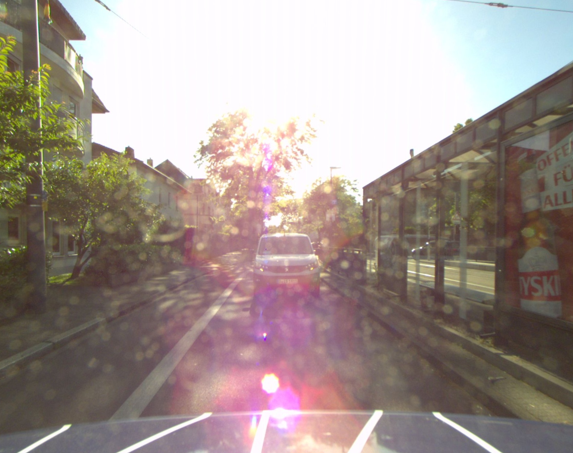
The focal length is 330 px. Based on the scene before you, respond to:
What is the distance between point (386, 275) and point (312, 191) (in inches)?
1920

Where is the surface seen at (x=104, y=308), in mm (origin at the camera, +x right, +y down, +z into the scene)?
(-4350, 1962, 7539)

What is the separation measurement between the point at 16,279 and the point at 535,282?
7831mm

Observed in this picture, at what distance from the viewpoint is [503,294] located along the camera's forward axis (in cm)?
367

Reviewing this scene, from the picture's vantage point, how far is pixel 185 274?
15.4 m

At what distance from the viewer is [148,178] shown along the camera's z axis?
2620 centimetres

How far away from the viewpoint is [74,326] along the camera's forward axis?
5.87 metres

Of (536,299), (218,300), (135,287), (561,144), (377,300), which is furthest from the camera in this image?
(135,287)

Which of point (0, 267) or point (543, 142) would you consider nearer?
point (543, 142)

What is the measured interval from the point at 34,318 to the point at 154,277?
747cm

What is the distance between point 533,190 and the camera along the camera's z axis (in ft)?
11.2

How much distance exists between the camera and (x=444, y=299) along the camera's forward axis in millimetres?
5292

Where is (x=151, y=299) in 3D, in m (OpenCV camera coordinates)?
(-3.79, 2.04, 8.91)

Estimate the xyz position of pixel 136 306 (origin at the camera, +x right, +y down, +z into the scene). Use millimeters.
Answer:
(-3743, 1983, 7890)

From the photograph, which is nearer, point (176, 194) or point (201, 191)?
point (176, 194)

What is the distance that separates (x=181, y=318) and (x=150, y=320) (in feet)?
2.18

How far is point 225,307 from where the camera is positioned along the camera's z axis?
824cm

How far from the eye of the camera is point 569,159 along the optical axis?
300 cm

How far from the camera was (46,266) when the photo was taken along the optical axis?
6.65 m

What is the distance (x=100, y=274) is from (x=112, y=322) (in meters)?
3.84

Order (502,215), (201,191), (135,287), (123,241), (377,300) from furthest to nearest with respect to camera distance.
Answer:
(201,191) > (123,241) > (135,287) > (377,300) > (502,215)

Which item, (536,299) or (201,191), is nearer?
(536,299)

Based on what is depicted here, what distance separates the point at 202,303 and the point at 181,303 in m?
0.59
